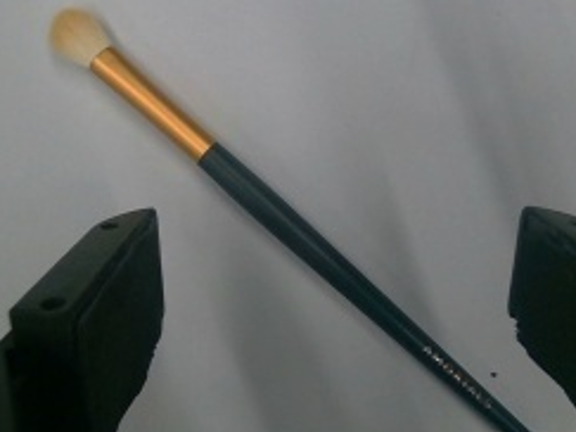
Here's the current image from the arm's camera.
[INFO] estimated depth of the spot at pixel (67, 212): 13.0 cm
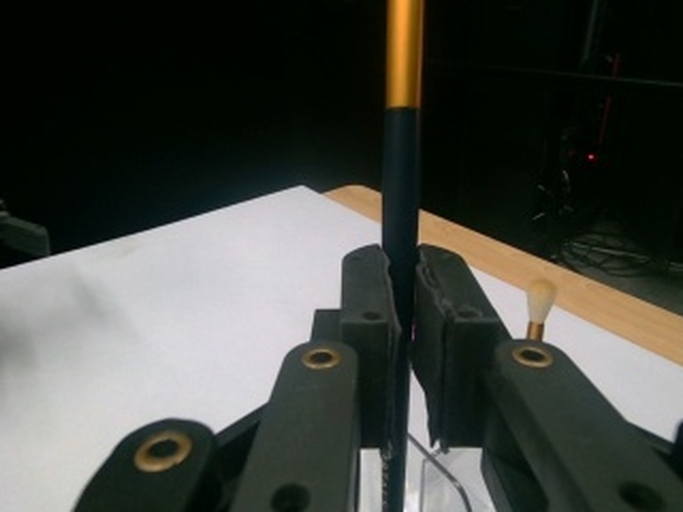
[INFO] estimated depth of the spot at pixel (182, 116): 101.1 cm
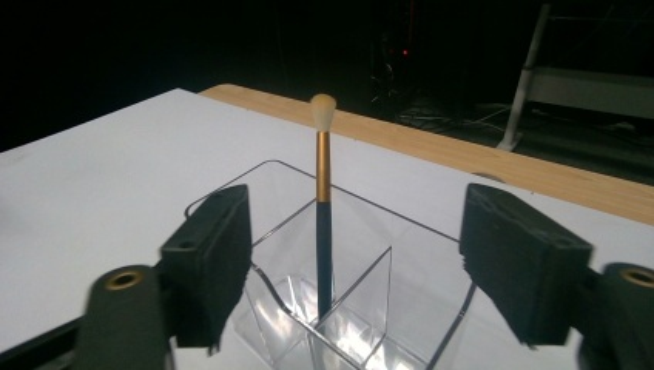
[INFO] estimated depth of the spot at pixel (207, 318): 6.7 cm
